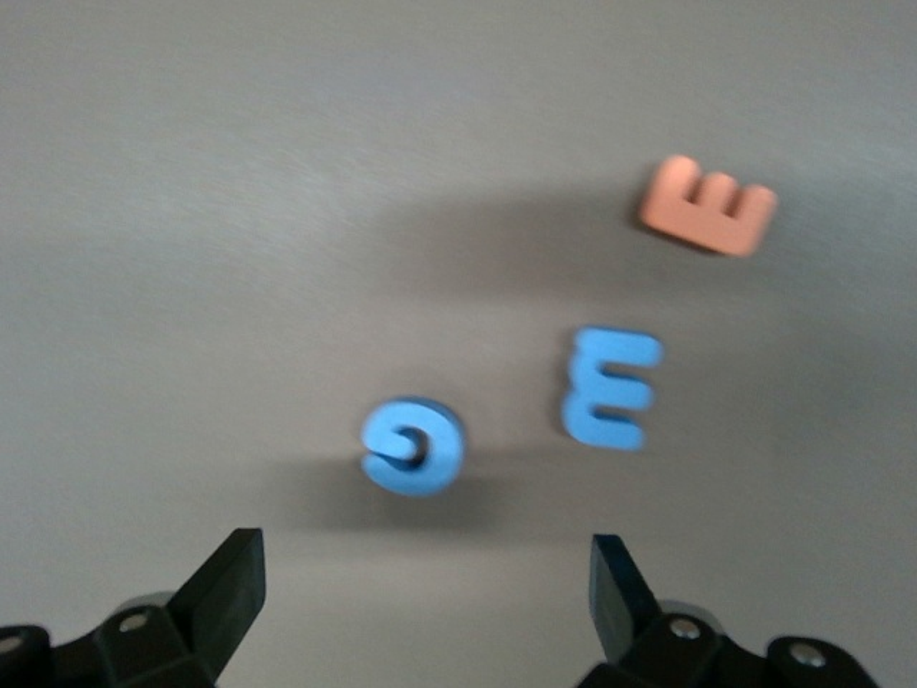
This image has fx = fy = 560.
### Distance from the end of the fingers to the blue letter at pixel x=411, y=436, please. I need it in millimeters.
39 millimetres.

